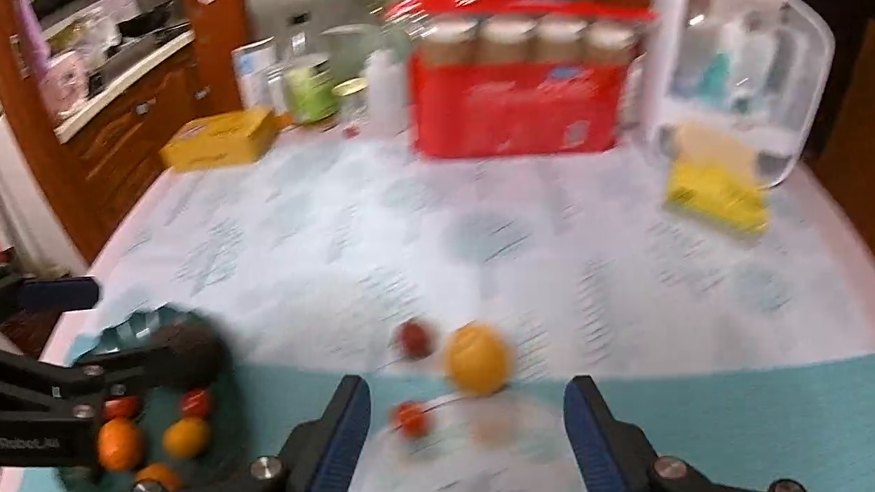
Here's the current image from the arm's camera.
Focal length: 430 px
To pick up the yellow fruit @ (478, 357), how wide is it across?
Maybe 4.8 cm.
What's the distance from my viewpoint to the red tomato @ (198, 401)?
It's roughly 29.7 cm from the lens.
